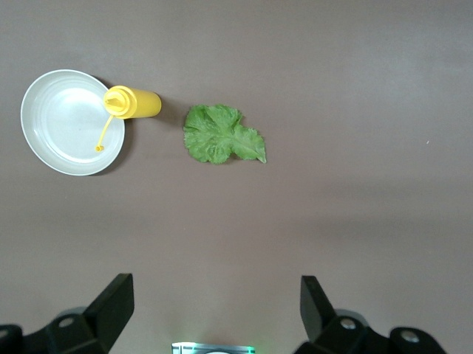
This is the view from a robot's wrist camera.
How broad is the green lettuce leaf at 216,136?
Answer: 10.2 cm wide.
